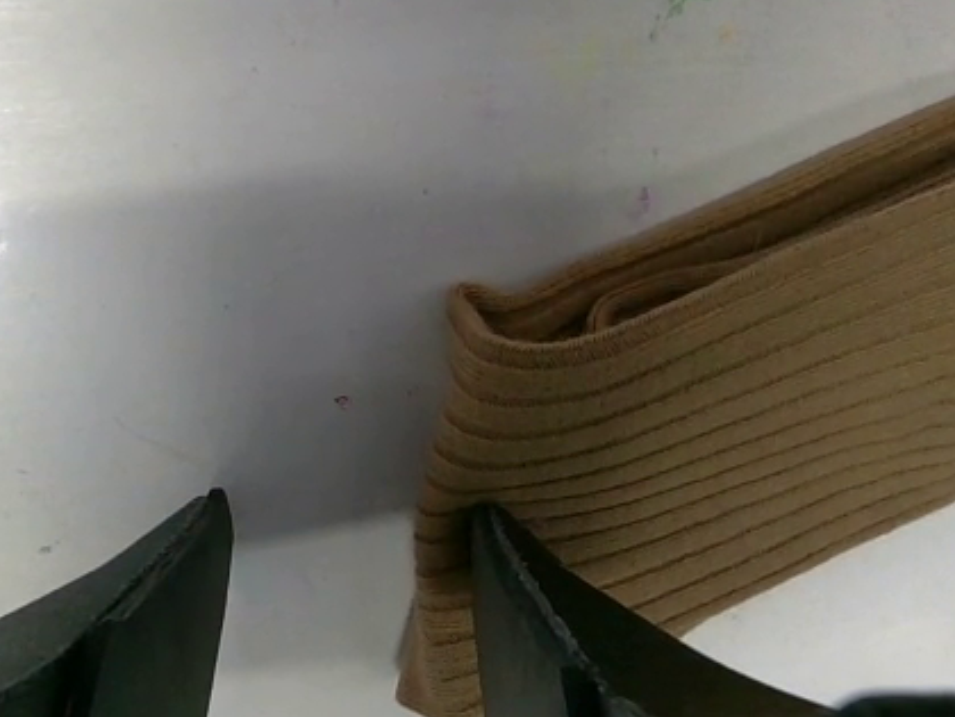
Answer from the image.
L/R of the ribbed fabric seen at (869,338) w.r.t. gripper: right
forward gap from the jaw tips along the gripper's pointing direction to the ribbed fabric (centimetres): 2.9
